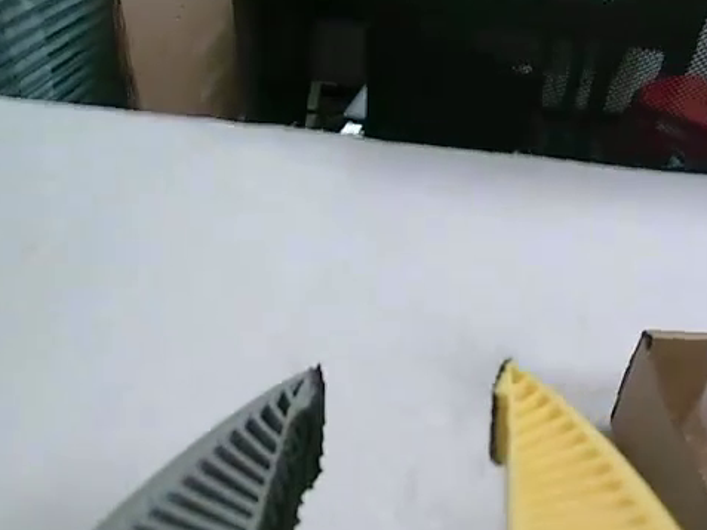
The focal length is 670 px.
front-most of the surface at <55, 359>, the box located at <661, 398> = the box located at <661, 398>
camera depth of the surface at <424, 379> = 0.300 meters
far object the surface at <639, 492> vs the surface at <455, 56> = the surface at <455, 56>
